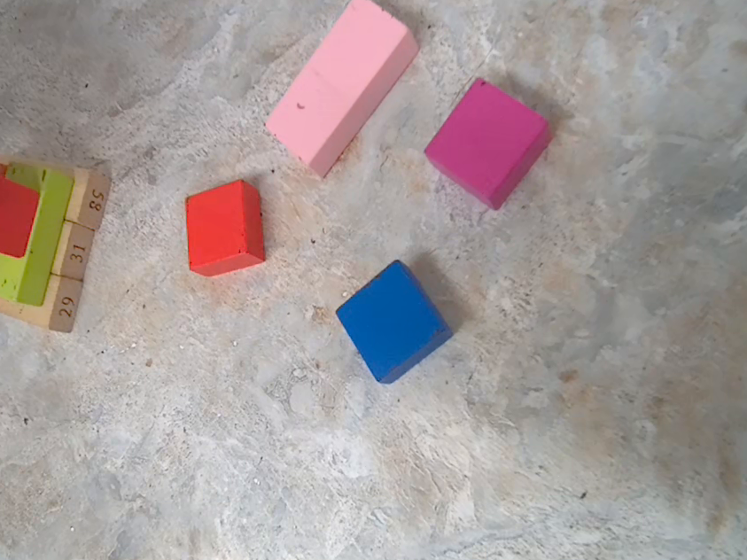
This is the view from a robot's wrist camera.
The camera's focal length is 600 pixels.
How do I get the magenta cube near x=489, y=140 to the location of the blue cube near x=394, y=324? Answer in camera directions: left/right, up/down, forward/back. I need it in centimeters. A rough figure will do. 3 cm to the left, 6 cm down, 1 cm forward
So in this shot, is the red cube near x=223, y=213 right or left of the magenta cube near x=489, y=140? left
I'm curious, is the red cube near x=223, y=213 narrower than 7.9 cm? yes
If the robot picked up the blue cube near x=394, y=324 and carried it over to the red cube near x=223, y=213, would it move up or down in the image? up
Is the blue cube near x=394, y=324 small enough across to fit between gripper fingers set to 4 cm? yes
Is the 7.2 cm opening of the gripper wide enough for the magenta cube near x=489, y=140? yes
